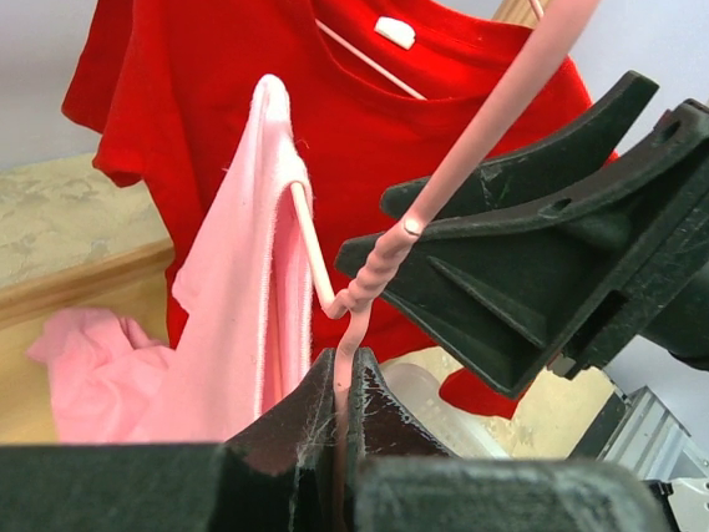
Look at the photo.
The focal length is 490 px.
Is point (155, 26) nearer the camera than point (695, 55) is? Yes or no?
Yes.

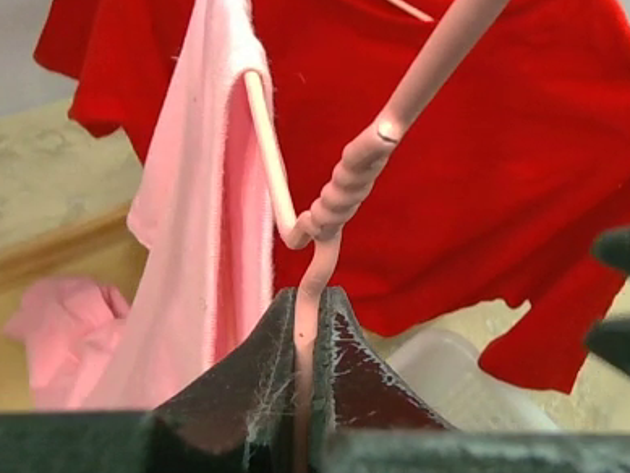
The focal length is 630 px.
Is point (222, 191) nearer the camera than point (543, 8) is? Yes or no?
Yes.

